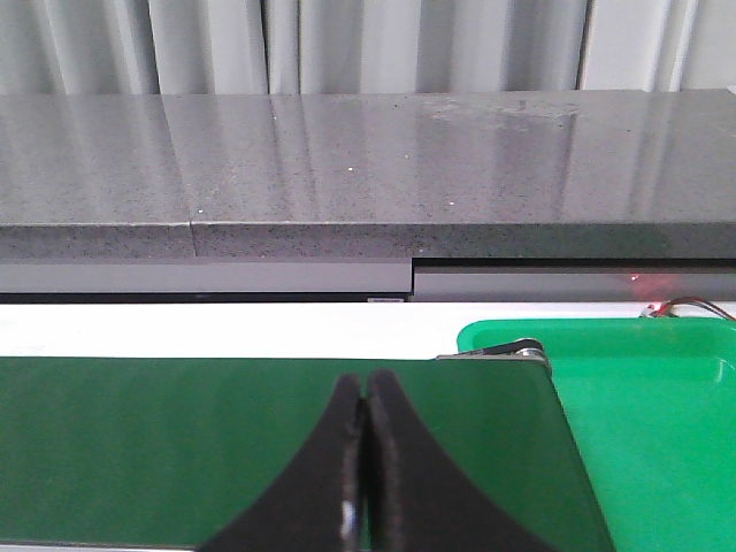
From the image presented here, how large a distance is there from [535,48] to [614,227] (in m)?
0.670

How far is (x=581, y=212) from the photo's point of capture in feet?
1.899

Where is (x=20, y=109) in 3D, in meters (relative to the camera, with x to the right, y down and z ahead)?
(-0.608, -0.270, 1.010)

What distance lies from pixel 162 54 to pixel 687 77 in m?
1.006

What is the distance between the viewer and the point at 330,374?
391 mm

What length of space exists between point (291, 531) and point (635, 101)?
111.2 cm

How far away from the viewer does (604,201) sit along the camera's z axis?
1.978ft

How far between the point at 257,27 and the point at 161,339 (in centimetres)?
73.5

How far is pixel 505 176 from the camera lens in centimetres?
67.7

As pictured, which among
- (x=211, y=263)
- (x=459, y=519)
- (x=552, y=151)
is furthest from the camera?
(x=552, y=151)

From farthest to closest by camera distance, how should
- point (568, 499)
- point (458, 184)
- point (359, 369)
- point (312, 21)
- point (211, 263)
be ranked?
1. point (312, 21)
2. point (458, 184)
3. point (211, 263)
4. point (359, 369)
5. point (568, 499)

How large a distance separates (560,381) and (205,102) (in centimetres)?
82.2

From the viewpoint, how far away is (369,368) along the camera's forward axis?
0.397 metres

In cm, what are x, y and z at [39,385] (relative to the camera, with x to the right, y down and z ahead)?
(-22.1, 8.4, 38.9)

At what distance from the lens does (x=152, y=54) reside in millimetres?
1128

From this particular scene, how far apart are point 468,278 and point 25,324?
18.02 inches

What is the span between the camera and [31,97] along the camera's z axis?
3.605 feet

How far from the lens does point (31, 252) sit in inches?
22.93

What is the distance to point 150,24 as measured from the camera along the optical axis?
1.100 metres

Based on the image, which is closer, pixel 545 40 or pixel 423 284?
pixel 423 284

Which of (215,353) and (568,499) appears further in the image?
(215,353)

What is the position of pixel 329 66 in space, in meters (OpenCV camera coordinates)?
(-0.068, -0.385, 1.114)

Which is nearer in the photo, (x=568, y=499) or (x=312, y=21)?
(x=568, y=499)
